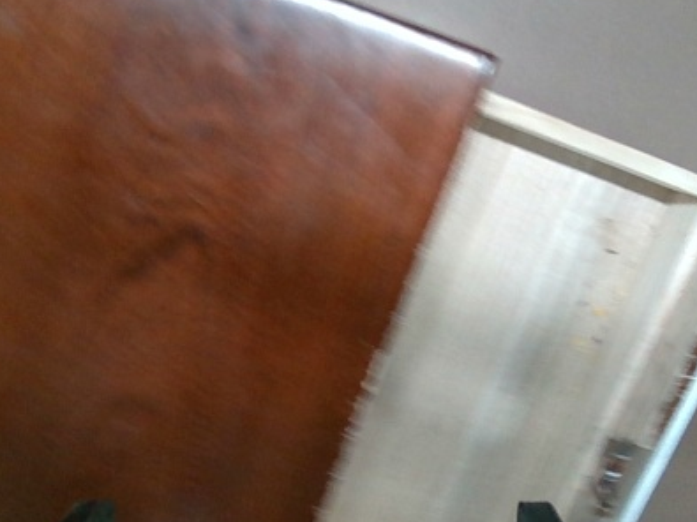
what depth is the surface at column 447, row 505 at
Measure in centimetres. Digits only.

43.4

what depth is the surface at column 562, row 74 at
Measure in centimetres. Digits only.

48.6

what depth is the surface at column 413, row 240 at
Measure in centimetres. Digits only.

30.1

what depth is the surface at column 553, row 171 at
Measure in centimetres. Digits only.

38.2

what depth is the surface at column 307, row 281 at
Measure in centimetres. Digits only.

30.8

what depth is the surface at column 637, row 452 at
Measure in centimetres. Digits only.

36.3

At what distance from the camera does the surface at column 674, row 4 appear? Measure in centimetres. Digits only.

47.2

